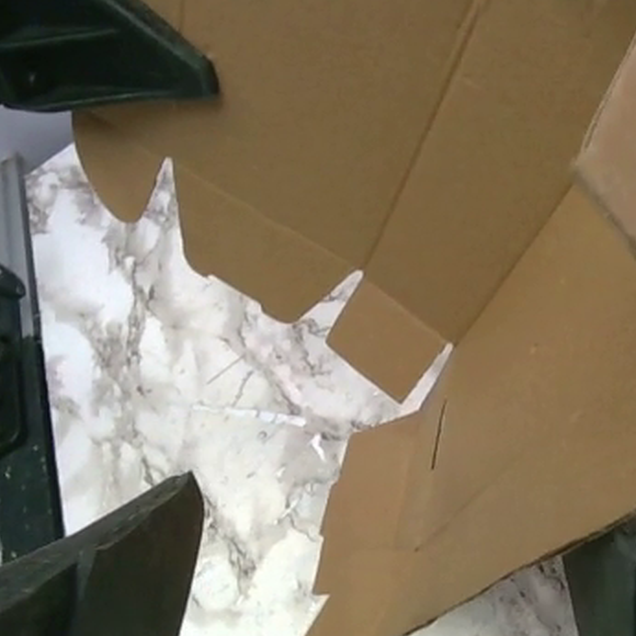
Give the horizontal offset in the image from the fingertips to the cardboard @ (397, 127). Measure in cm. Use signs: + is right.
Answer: 0.4
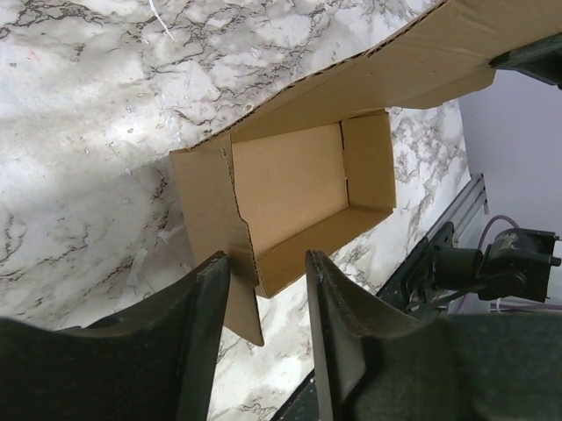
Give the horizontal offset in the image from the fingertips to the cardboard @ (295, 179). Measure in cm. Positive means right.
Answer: 1.8
